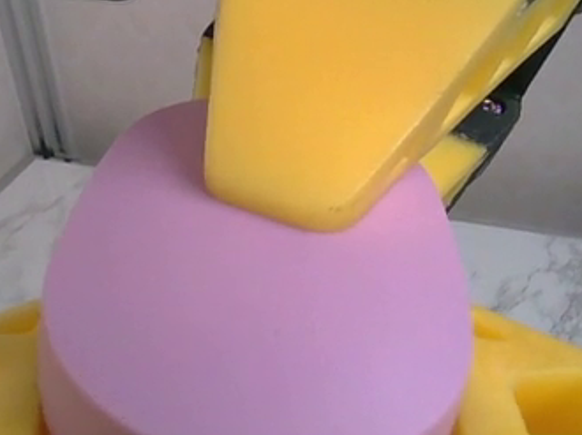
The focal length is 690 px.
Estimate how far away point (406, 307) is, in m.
0.060
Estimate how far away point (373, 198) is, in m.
0.070
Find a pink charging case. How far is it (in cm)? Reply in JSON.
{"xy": [254, 377], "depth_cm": 5.2}
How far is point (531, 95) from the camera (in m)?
0.651
